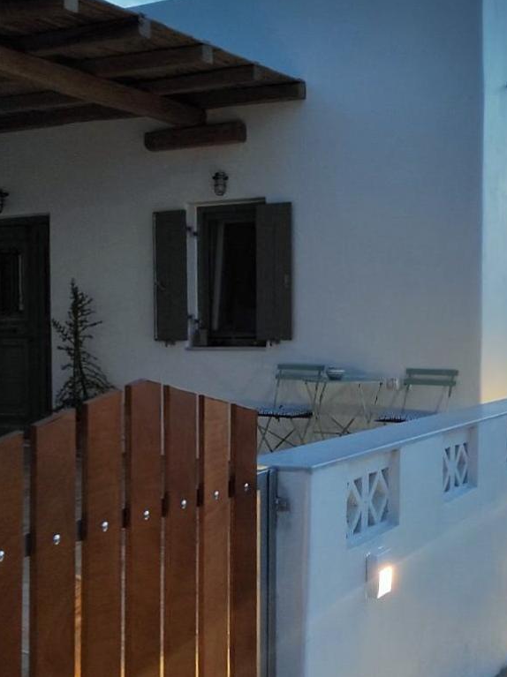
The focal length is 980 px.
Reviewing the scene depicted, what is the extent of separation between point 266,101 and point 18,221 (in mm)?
2900

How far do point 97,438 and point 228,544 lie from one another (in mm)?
559

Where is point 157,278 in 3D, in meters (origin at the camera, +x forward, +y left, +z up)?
(8.54, 0.82, 0.52)

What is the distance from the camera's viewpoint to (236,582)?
224 cm

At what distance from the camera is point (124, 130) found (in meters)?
8.69

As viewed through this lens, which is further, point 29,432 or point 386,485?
point 386,485

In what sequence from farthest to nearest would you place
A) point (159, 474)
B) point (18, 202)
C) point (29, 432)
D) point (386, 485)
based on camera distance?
point (18, 202) > point (386, 485) > point (159, 474) > point (29, 432)

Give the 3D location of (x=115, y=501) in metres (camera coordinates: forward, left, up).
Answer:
(1.82, 0.25, -0.30)

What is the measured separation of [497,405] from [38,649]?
2871mm

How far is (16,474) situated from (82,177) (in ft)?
25.1

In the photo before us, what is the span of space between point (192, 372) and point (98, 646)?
671 cm

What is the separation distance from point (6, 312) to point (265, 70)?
12.6ft

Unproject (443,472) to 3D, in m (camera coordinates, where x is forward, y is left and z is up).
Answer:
(3.35, -0.66, -0.47)

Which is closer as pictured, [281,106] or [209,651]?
[209,651]

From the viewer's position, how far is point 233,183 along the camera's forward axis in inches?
323

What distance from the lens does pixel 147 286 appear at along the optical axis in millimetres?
8676

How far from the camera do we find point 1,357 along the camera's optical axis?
377 inches

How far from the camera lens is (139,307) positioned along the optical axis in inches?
344

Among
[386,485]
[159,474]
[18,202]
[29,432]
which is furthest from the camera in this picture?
[18,202]

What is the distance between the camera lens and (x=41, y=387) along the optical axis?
367 inches

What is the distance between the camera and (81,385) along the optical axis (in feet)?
29.0

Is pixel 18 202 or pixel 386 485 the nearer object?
pixel 386 485

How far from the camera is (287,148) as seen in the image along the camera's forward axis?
795cm
